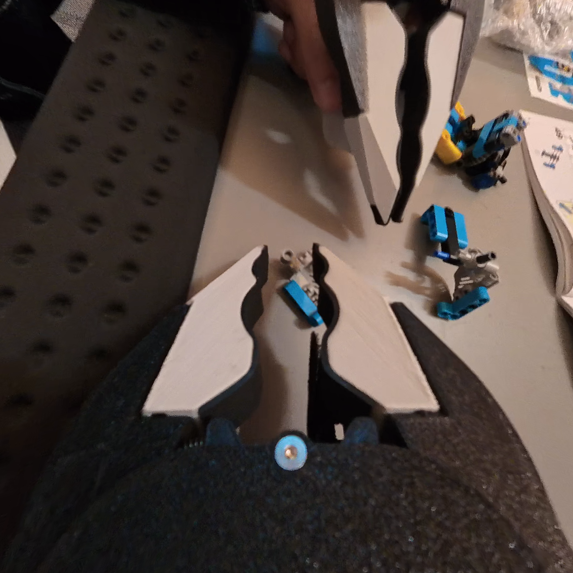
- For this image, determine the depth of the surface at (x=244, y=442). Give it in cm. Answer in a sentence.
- I'd estimate 15.2 cm.
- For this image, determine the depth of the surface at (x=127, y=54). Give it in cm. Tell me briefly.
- Around 16.9 cm.
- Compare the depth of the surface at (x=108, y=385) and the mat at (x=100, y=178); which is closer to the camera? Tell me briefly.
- the surface at (x=108, y=385)
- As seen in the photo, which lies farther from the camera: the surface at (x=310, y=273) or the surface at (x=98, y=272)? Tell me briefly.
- The surface at (x=310, y=273).
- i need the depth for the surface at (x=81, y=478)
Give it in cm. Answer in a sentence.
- The camera is 5.4 cm from the surface at (x=81, y=478).
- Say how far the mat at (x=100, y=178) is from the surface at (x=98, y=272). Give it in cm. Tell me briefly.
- Around 5.3 cm, point to point.
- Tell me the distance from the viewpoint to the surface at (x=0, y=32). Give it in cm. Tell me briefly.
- About 18.1 cm from the camera.
